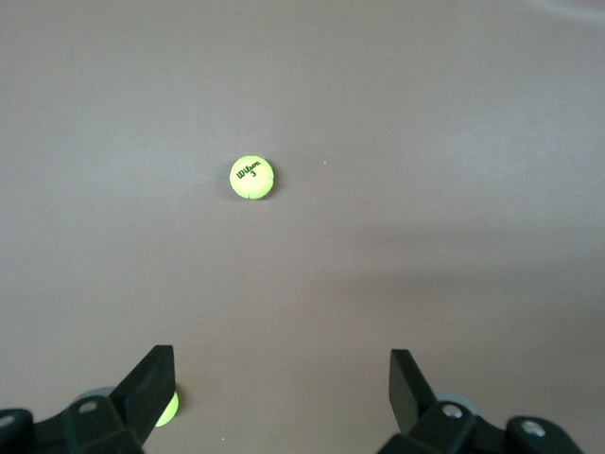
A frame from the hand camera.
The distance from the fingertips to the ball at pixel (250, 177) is 425 mm.
